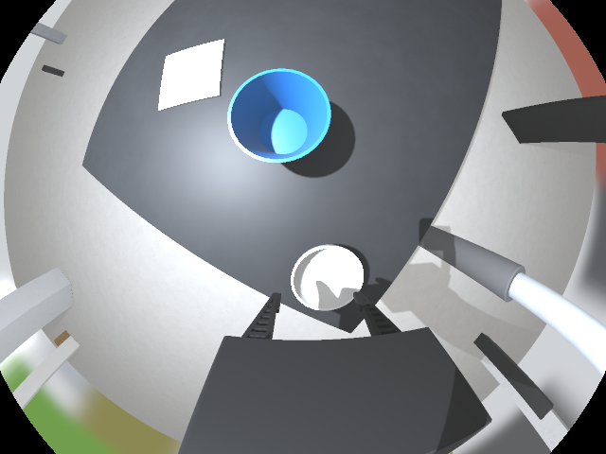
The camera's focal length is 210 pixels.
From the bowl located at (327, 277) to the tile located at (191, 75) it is 33.3 centimeters.
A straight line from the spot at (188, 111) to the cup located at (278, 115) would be 12.4 centimeters long.
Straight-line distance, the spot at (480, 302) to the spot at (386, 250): 157.8 centimeters.
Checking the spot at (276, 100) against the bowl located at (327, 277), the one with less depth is the spot at (276, 100).
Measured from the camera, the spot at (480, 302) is 110.0 centimeters away.
